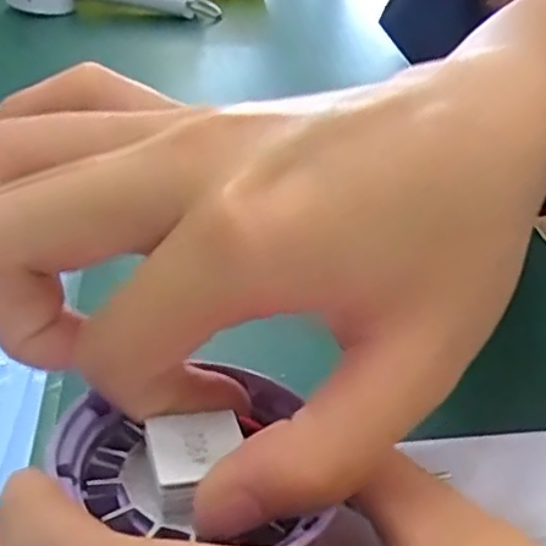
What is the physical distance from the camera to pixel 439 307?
0.495 ft

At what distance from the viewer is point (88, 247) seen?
15.2 centimetres

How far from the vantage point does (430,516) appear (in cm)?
14.9

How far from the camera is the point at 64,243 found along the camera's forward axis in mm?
151

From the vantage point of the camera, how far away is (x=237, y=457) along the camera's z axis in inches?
5.70

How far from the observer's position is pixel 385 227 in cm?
14.7

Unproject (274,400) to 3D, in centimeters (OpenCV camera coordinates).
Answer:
(0.1, 3.2, 18.4)

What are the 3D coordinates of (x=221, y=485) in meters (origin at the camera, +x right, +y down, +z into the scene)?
(-0.010, 0.041, 0.142)

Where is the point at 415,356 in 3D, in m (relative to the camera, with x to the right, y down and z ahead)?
(0.029, 0.017, 0.147)

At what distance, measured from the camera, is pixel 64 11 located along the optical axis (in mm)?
689

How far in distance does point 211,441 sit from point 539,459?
99mm

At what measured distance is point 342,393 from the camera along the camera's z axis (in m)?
0.146

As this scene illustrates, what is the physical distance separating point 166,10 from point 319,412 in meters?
0.619

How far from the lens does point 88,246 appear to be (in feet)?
0.499
